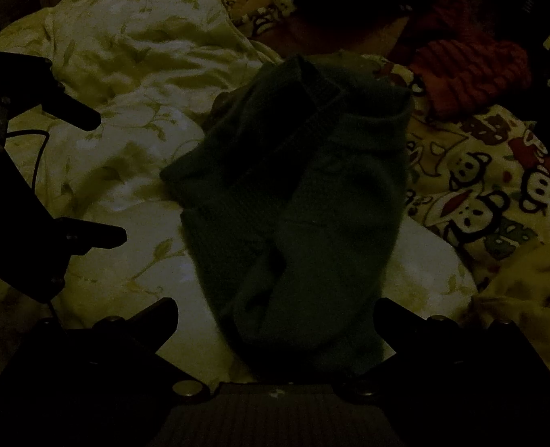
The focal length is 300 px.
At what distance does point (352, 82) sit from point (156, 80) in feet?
1.006

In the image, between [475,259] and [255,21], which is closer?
[475,259]

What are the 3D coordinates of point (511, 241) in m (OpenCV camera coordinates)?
(0.245, 0.018, 0.242)

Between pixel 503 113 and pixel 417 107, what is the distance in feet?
0.431

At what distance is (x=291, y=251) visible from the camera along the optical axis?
203mm

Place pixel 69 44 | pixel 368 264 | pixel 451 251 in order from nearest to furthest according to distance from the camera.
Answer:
pixel 368 264, pixel 451 251, pixel 69 44

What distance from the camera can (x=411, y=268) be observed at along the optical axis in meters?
0.275

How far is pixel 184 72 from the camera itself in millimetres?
406

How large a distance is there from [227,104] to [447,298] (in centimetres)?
33.7

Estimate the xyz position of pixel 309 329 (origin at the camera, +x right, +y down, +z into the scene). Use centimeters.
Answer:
(2.2, 6.9, 18.6)

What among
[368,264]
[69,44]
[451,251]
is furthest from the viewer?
[69,44]

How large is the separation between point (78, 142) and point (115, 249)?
0.542ft

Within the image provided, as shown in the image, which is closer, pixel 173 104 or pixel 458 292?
pixel 458 292

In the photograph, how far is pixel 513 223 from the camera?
0.247m

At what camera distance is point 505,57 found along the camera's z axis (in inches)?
11.58

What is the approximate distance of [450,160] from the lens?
0.324 metres

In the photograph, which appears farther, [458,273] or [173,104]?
[173,104]

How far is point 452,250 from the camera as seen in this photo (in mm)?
290

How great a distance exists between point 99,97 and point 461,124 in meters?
0.539

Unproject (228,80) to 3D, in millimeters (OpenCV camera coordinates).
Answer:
(-73, -223, 429)

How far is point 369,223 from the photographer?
0.245 metres

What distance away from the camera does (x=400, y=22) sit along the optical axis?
1.470 ft

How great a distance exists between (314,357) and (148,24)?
1.658 feet
